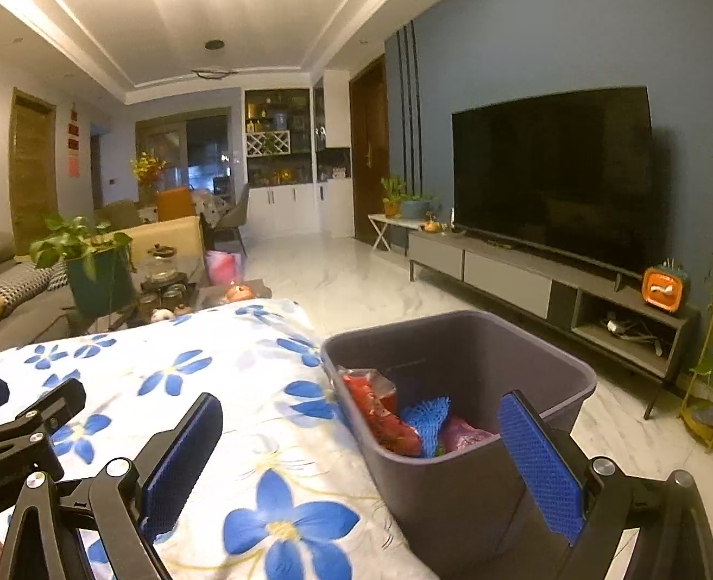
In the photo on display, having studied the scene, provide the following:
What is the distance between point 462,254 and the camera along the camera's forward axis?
6.296 feet

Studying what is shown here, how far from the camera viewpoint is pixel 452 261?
2.011 m

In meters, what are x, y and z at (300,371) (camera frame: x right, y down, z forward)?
(-0.061, 0.089, 0.357)

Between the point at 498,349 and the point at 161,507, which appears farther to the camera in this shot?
the point at 498,349

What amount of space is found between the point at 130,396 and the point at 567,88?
2.086 m

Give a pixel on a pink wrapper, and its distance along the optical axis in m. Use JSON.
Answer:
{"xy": [464, 434], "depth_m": 0.402}

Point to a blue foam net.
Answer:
(429, 417)

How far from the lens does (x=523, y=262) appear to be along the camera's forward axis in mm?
1543

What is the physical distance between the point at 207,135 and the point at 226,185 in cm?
86.7

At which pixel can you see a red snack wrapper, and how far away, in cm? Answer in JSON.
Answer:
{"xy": [380, 411], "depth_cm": 32.1}

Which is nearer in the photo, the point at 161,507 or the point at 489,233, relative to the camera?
the point at 161,507

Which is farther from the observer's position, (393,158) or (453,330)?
(393,158)

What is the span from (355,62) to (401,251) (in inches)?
102.93

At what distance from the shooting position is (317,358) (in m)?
0.396

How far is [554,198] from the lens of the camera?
147.8 centimetres

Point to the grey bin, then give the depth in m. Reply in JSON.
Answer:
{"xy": [461, 384], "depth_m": 0.449}

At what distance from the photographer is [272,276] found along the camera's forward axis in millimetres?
2896

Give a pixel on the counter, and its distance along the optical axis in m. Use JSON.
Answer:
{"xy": [231, 384], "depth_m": 0.324}

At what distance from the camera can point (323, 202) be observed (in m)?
4.736

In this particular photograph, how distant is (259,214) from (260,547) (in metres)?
5.040

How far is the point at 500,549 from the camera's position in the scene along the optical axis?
313 mm

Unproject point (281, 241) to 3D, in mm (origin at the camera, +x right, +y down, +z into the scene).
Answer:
(-1035, -681, 4553)
